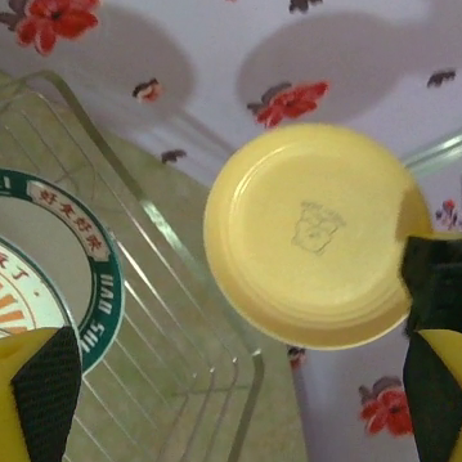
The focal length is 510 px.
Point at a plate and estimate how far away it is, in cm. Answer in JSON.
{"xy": [315, 209], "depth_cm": 45.4}
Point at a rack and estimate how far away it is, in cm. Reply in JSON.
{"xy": [166, 403], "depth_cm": 57.8}
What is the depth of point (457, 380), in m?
0.075
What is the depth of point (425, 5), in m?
0.614
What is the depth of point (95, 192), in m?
0.638
